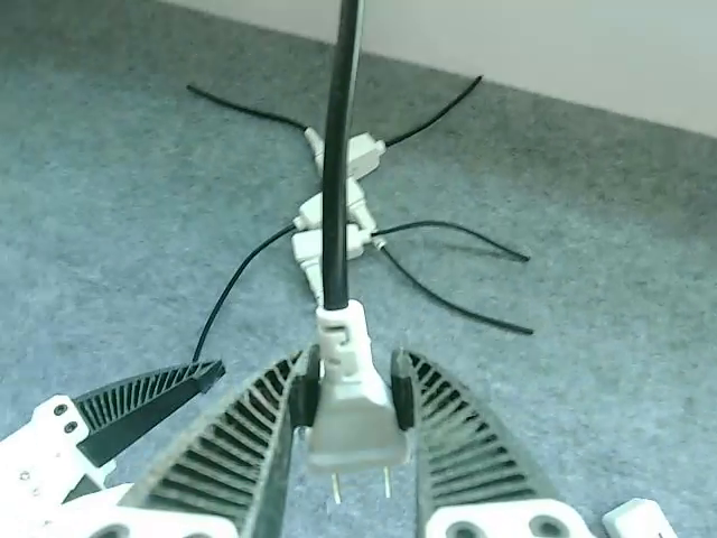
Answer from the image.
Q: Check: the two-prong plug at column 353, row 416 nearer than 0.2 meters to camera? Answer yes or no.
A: Yes
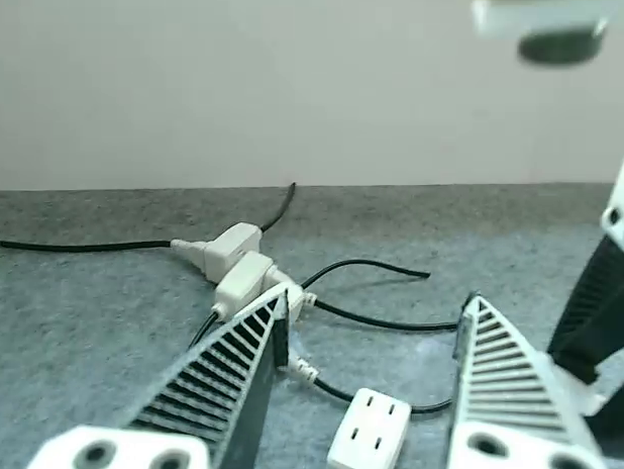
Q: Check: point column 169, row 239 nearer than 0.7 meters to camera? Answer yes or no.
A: Yes
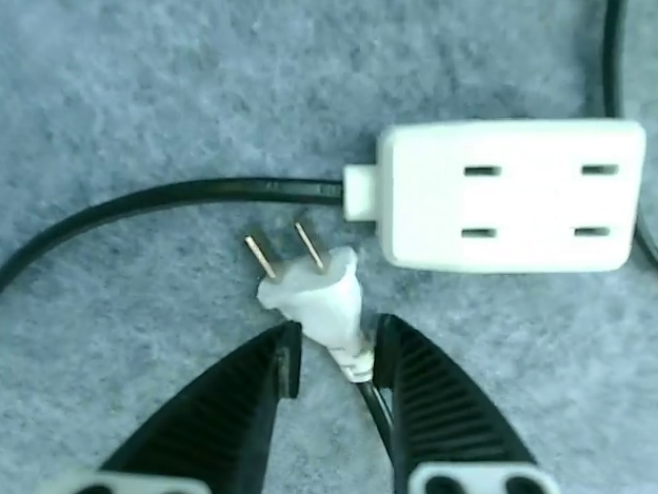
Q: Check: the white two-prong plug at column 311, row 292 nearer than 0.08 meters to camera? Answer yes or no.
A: No
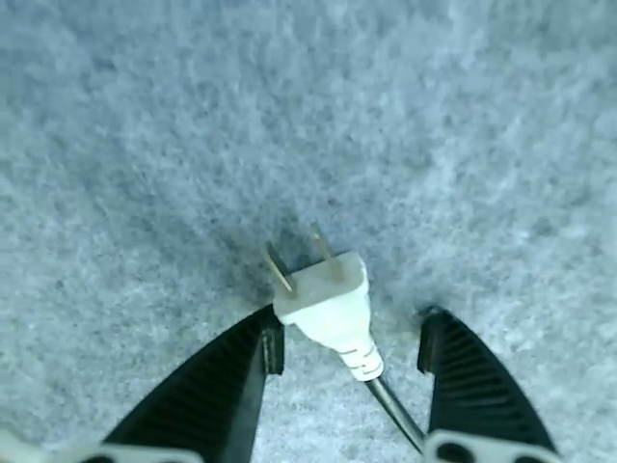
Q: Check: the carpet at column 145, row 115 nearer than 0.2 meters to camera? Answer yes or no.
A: Yes
